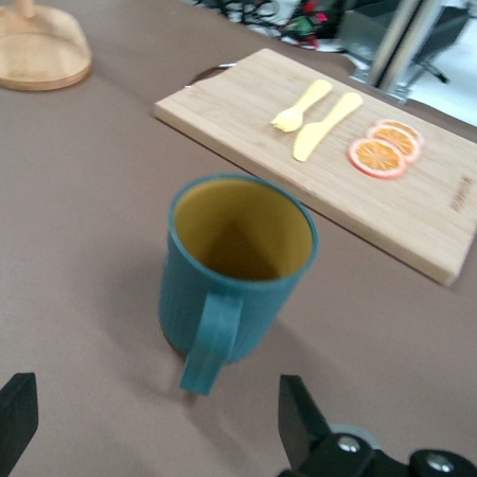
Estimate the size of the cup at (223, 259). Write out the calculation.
True span ~ 11.3 cm
Edges: (169, 341), (273, 185)
Span in the image = sqrt((273 - 169)**2 + (341 - 185)**2) = 187 px
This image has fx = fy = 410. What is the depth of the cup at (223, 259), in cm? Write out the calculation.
Distance from the camera = focal length * true span / span in the image = 410 * 11.3 / 187 = 24.8 cm
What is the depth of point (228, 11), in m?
0.698
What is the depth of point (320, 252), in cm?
35.0
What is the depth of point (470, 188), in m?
0.416
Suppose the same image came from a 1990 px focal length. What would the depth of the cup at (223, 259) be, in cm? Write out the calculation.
Distance from the camera = focal length * true span / span in the image = 1990 * 11.3 / 187 = 120.3 cm
